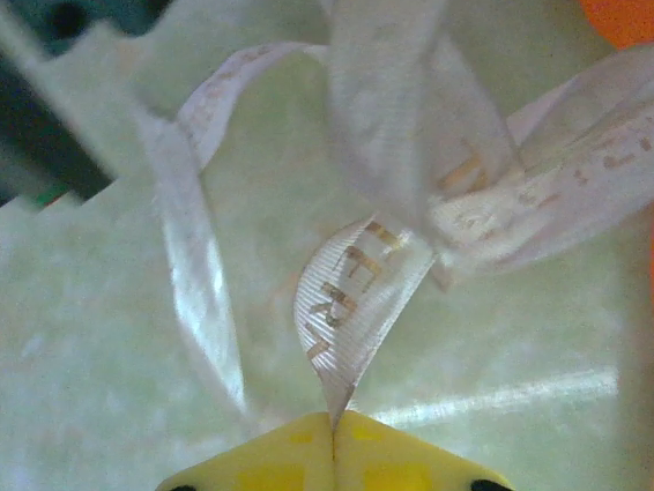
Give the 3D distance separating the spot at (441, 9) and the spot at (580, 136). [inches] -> Looks like 2.4 inches.
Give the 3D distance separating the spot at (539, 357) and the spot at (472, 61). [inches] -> Looks like 4.2 inches.
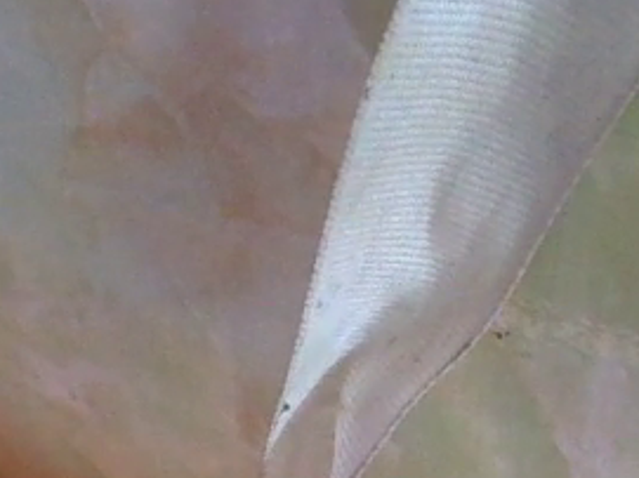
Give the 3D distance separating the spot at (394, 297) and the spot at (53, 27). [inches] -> Looks like 2.0 inches.
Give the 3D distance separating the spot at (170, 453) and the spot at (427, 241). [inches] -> Looks like 3.2 inches.
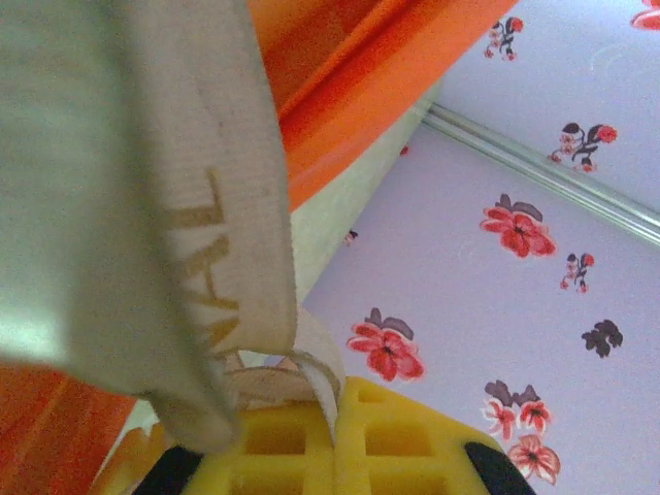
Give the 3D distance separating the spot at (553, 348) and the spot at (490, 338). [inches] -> Looks like 3.5 inches.
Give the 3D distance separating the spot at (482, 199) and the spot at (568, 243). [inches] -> Looks like 5.6 inches.
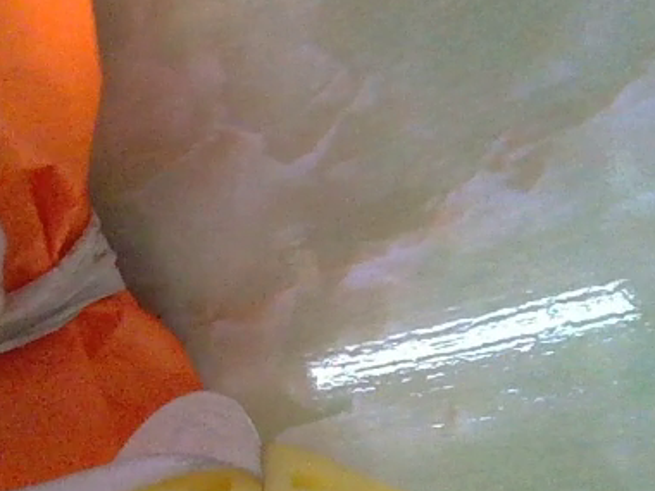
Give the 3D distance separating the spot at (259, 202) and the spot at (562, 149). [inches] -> Looks like 2.0 inches.
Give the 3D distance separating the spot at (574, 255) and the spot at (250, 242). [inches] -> Looks like 2.2 inches.
